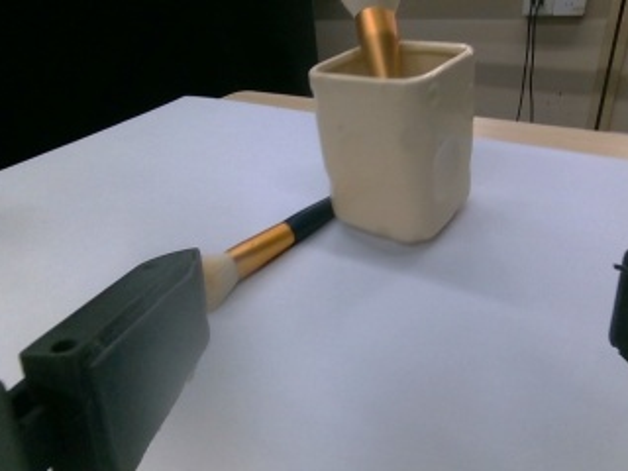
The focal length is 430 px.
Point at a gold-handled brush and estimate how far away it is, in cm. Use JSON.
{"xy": [230, 265], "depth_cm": 25.3}
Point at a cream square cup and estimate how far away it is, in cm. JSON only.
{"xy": [395, 122], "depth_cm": 22.6}
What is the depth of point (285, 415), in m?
0.190
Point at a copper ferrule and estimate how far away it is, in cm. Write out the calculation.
Position in the image: (377, 34)
Endpoints: (361, 45), (400, 39)
Size in pixels = √((400 - 361)² + (45 - 39)²) = 39 px
Real size ≈ 2.5 cm
Depth = focal length · real size / size in pixels = 430 · 2.5 / 39 = 27.6 cm
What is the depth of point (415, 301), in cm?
23.9
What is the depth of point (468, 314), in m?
0.226
